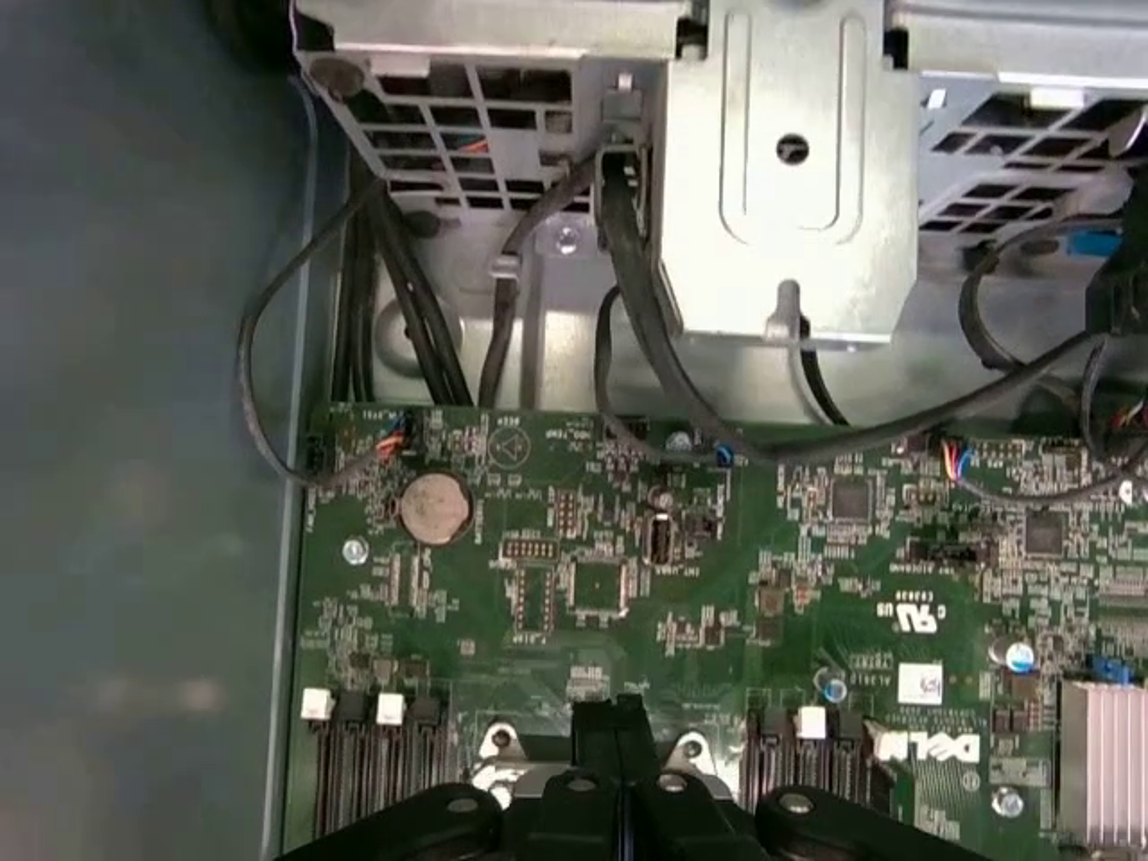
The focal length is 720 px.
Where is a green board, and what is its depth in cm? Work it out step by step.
Position in the image: (858, 573)
Endpoints: (303, 555), (1086, 668)
Size in the image = √((1086 - 303)² + (668 - 555)²) = 791 px
Real size ≈ 23.4 cm
Distance = focal length · real size / size in the image = 720 · 23.4 / 791 = 21.3 cm
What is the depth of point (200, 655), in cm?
16.2
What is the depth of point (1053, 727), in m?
0.207
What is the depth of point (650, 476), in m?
0.212
